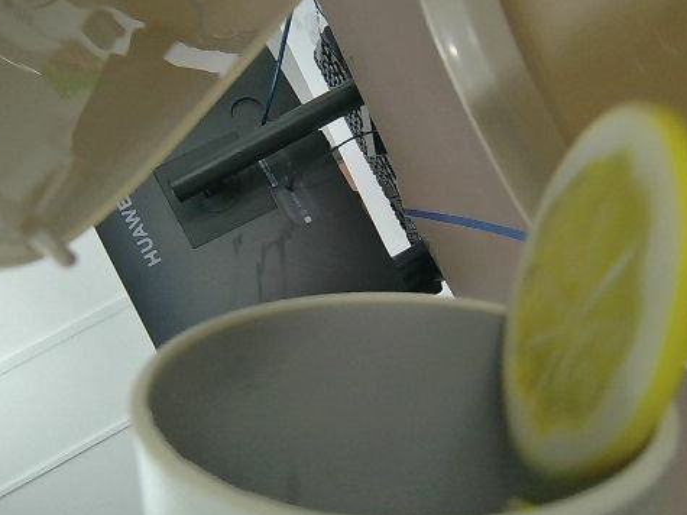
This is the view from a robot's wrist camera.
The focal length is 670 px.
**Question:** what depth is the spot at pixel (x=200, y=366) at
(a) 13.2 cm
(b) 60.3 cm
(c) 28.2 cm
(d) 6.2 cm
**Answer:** a

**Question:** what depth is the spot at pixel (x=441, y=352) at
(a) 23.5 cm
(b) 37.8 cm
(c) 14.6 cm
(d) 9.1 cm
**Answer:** c

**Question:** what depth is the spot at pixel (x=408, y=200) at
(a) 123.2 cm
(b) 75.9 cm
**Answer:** b

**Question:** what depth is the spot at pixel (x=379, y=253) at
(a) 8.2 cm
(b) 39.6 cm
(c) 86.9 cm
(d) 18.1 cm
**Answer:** c

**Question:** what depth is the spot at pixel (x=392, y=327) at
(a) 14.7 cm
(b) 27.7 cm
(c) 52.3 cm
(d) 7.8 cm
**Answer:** a

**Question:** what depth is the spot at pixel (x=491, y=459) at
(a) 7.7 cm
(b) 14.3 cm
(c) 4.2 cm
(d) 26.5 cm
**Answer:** b

